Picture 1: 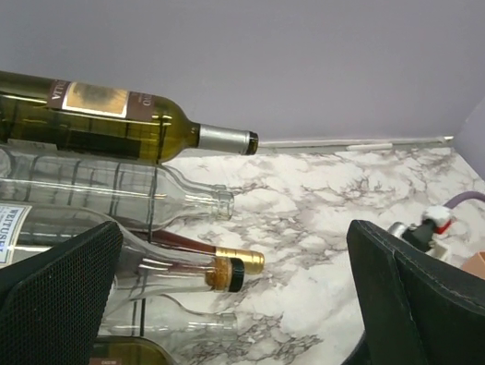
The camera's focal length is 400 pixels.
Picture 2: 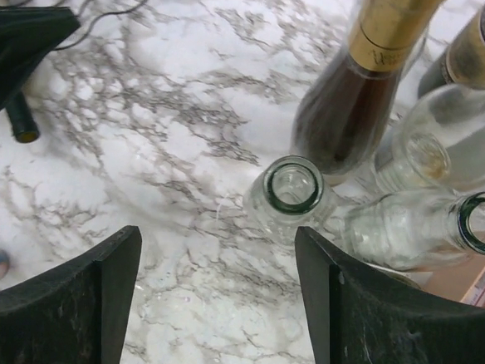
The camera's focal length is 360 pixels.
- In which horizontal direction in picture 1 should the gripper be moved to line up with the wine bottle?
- left
